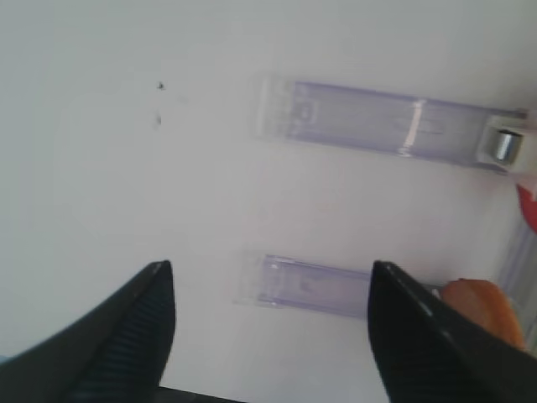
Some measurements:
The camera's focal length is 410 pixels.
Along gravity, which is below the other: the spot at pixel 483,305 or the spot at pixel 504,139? The spot at pixel 504,139
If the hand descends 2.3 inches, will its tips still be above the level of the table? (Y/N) Y
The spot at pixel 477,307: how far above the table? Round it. Around 2 inches
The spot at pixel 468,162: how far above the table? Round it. Around 0 inches
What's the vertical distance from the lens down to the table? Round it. Around 10 inches
